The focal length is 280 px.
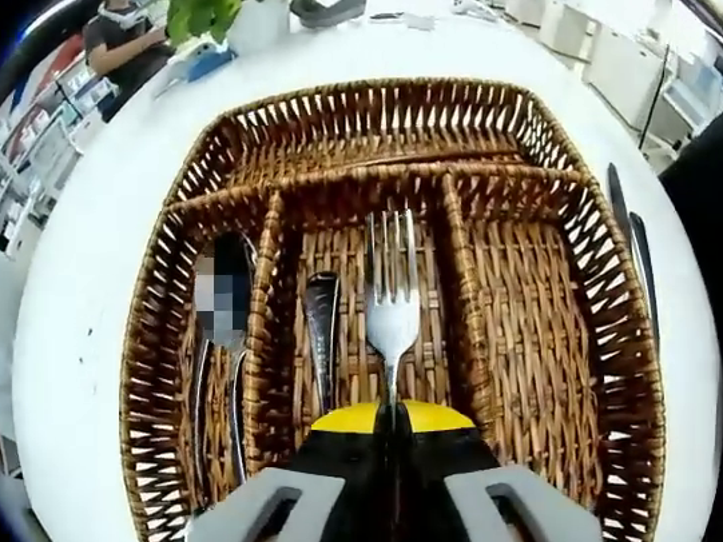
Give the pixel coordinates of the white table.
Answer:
(100, 262)

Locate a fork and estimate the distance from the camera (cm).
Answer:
(393,309), 13.4 cm

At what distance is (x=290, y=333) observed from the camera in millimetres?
138

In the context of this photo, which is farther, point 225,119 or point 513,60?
point 513,60

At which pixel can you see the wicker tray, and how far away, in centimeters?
[555,355], 11.7 centimeters

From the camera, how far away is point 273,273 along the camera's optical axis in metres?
0.121

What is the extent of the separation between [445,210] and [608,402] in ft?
0.445

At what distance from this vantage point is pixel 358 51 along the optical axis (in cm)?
31.9

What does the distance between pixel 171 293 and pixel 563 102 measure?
1.384 feet

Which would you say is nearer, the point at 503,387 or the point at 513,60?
the point at 503,387

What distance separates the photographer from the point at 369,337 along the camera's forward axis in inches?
5.13

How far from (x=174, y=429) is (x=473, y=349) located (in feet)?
0.557

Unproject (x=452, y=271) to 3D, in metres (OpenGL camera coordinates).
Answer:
(0.039, 0.000, -0.118)

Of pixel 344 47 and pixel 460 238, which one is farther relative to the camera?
pixel 344 47

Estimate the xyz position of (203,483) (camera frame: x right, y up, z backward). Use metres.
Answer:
(-0.093, -0.119, -0.107)

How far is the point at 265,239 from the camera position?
12.3cm

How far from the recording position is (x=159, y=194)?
9.28 inches

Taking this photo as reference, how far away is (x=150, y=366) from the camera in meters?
0.120

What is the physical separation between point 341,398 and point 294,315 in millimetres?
49

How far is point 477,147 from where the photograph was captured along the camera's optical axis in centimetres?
18.7
